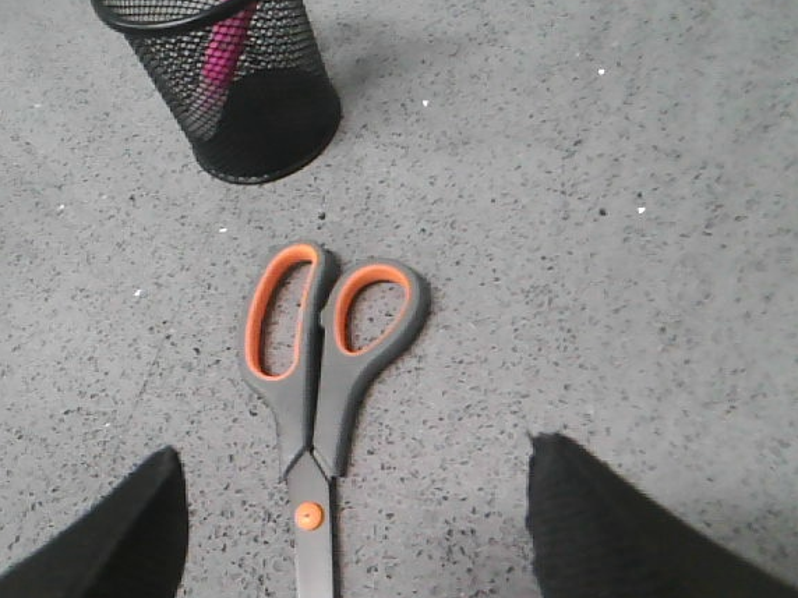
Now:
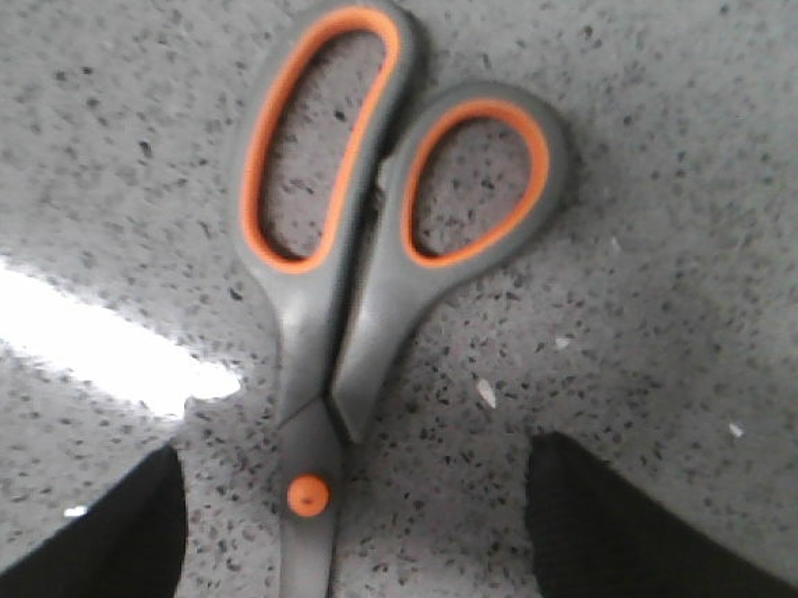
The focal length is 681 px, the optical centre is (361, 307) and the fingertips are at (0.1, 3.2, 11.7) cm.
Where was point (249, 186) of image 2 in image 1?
[251, 345]
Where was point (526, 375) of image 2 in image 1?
[440, 412]
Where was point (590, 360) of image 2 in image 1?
[477, 392]
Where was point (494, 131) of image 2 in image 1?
[385, 288]
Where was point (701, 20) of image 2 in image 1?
[482, 208]
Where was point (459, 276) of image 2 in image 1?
[378, 354]
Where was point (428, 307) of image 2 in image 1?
[365, 382]
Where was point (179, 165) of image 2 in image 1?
[215, 353]
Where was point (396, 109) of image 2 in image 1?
[325, 287]
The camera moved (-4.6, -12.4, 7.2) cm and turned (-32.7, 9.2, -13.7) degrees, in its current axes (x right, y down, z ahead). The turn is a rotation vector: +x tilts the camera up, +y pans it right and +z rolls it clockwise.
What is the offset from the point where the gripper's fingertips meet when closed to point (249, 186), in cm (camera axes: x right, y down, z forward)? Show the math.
In image 1: (251, 345)
Lens distortion: small
Corrected for the turn = (251, 345) rotated by (32.7, -9.2, 13.7) degrees = (151, -135)
Shift in y = -135 - 186 = -321 px
Pixels from centre = -135 - 307 = -442 px
Depth = (focal length * move down - pixels from centre * move ahead) / shift = (681 * (-12.4) - (-442) * 7.2) / (-321) = (-8444.4 - (-3182.4)) / (-321) = -5262 / (-321) = 16.4 cm
Right of the camera = (x - centre x) * depth / focal length = (249 - 361) * 16.4 / 681 = -2.7 cm
Down from the camera = (y - centre y) * depth / focal length = (186 - 307) * 16.4 / 681 = -2.9 cm
From the fingertips = (right, down, depth) - fingertips = (-2.7, -2.9, 16.4) - (0.1, 3.2, 11.7) = (-2.8, -6.1, 4.7) cm
Between the fingers? no
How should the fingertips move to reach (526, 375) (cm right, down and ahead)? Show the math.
In image 1: (440, 412)
Lens distortion: small
Corrected for the turn = (440, 412) rotated by (32.7, -9.2, 13.7) degrees = (351, 12)
Shift in y = 12 - 375 = -363 px
Pixels from centre = 12 - 307 = -295 px
Depth = (focal length * move down - pixels from centre * move ahead) / shift = (681 * (-12.4) - (-295) * 7.2) / (-363) = (-8444.4 - (-2124)) / (-363) = -6320.4 / (-363) = 17.4 cm
Right of the camera = (x - centre x) * depth / focal length = (526 - 361) * 17.4 / 681 = 4.2 cm
Down from the camera = (y - centre y) * depth / focal length = (375 - 307) * 17.4 / 681 = 1.7 cm
From the fingertips = (right, down, depth) - fingertips = (4.2, 1.7, 17.4) - (0.1, 3.2, 11.7) = (4.1, -1.5, 5.7) cm
Between the fingers? no
